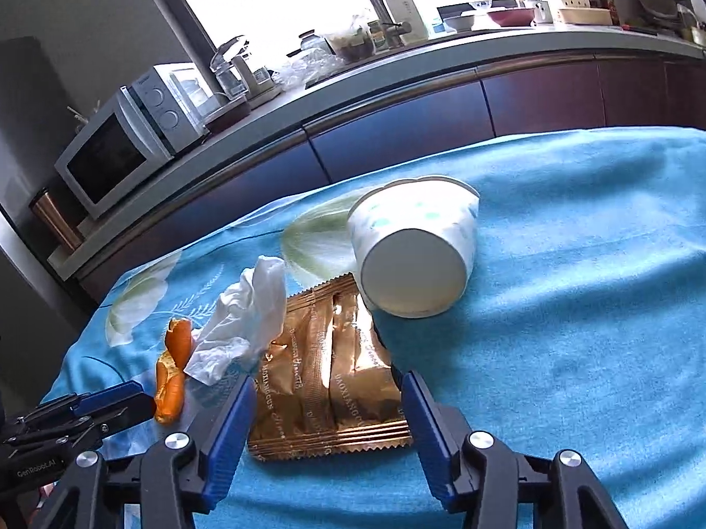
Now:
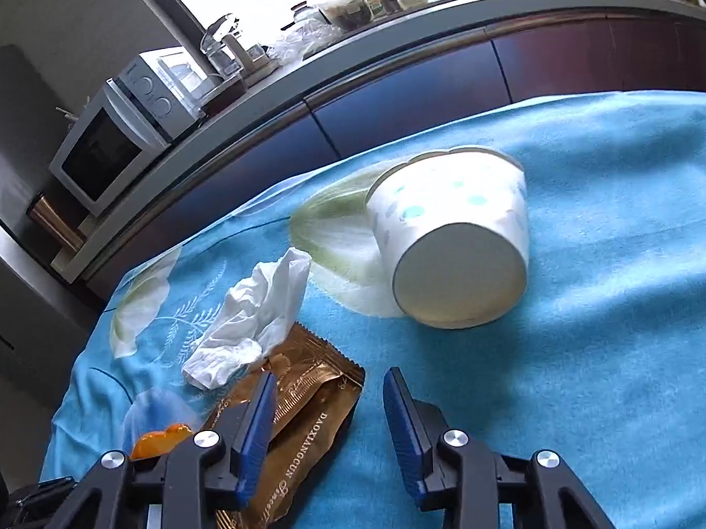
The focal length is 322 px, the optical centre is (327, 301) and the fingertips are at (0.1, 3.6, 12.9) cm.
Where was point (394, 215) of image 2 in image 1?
[366, 225]
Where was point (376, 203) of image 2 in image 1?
[355, 218]
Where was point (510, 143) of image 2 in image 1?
[475, 174]
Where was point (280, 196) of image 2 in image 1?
[276, 212]
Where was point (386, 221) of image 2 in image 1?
[360, 230]
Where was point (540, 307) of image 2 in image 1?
[482, 302]
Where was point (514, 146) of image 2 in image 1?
[477, 177]
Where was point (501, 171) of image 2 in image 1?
[458, 196]
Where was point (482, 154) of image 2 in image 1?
[445, 182]
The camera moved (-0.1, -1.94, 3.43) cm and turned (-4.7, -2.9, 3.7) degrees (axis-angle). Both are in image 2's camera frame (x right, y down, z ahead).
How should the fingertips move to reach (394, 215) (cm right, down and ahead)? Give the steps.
Match in image 1: (366, 225)
Lens distortion: small
Corrected for the turn = (366, 225) rotated by (4.7, 2.9, -3.7) degrees = (378, 193)
Disparity in y = 193 - 215 = -22 px
Pixels from centre = 193 - 301 = -108 px
Depth = (focal length × move down - pixels from centre × move ahead) / disparity = (322 × (-1.94) - (-108) × 3.43) / (-22) = (-624.68 - (-370.44)) / (-22) = -254.24 / (-22) = 11.6 cm
Right of the camera = (x - centre x) × depth / focal length = (394 - 327) × 11.6 / 322 = 2.4 cm
Down from the camera = (y - centre y) × depth / focal length = (215 - 301) × 11.6 / 322 = -3.1 cm
From the fingertips = (right, down, depth) - fingertips = (2.4, -3.1, 11.6) - (0.1, 3.6, 12.9) = (2.3, -6.7, -1.3) cm
Between the fingers? no
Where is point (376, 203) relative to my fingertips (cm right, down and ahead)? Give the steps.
Match in image 1: (355, 218)
Lens distortion: too large to triangulate
Depth by eye ≈ 14.8 cm
Right of the camera ≈ 2.4 cm
Down from the camera ≈ -4.7 cm
From the fingertips = (right, down, depth) - fingertips = (2.4, -4.7, 14.8) - (0.1, 3.6, 12.9) = (2.3, -8.3, 1.9) cm
Between the fingers? no
